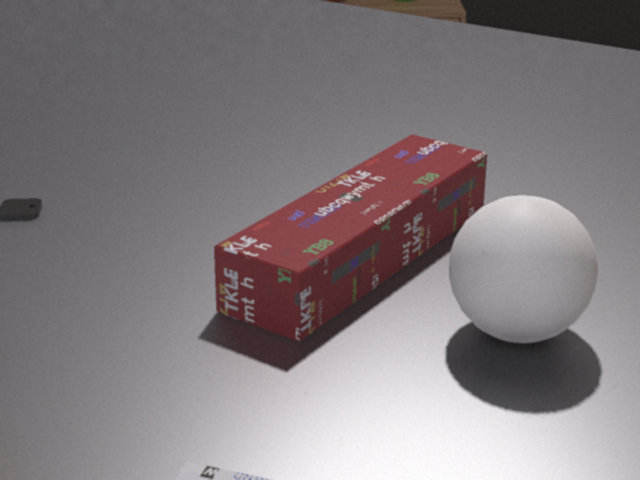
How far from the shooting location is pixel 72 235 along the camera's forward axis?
2.163 feet

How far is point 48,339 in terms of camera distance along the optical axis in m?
0.561

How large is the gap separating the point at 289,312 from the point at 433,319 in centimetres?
7.2

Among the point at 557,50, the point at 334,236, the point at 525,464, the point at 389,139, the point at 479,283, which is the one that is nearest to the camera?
the point at 525,464

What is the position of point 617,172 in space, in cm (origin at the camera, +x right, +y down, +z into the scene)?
(18.1, -4.1, 74.3)

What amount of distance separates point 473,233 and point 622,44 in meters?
3.293

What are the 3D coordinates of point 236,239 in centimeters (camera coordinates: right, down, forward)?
(-3.9, 0.0, 57.4)

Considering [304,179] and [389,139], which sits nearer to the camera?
[304,179]

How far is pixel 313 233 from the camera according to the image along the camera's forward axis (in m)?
0.580

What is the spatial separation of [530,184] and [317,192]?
0.163m

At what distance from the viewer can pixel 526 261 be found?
0.521 m

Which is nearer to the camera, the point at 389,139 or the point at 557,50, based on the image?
the point at 389,139

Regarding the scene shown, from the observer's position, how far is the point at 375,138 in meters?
0.792

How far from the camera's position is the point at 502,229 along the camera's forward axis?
52.9 cm

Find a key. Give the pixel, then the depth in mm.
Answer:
(20, 209), 681 mm

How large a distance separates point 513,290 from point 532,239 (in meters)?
0.023

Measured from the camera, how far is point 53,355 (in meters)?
0.548

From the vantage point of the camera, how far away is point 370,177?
642 millimetres
